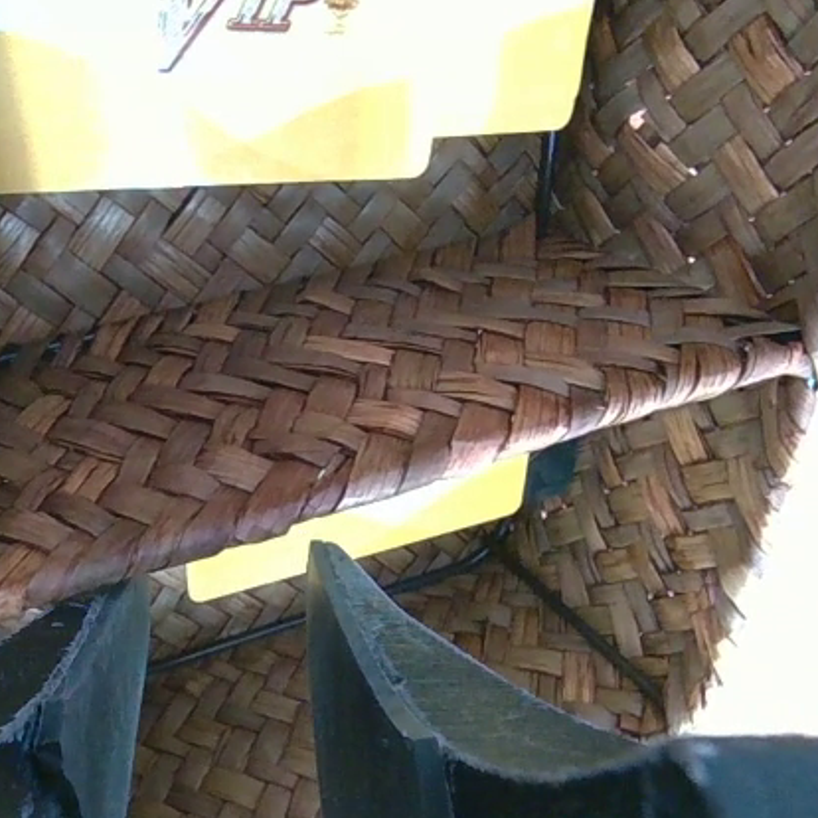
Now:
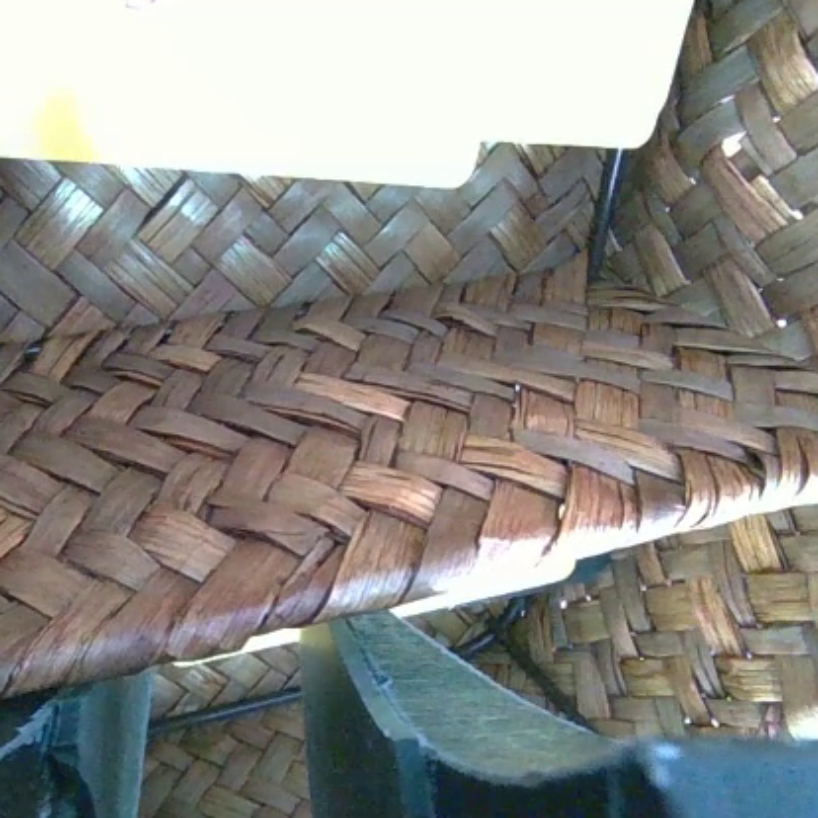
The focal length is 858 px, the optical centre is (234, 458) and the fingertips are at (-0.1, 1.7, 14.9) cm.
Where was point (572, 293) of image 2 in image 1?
[524, 249]
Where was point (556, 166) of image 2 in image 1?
[500, 146]
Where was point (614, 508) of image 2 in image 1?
[551, 413]
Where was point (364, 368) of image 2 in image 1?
[356, 327]
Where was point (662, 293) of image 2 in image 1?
[598, 242]
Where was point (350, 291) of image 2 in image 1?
[339, 265]
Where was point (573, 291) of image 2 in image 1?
[525, 247]
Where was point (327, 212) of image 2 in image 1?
[314, 201]
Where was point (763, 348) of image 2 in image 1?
[677, 282]
